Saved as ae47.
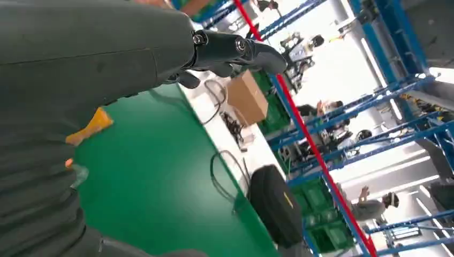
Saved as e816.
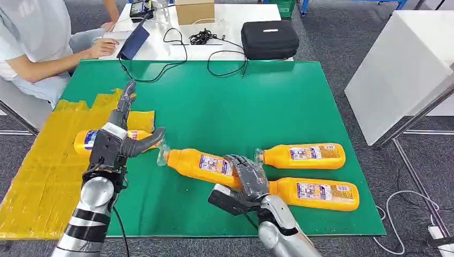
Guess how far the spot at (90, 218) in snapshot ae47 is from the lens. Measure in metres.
0.35 metres.
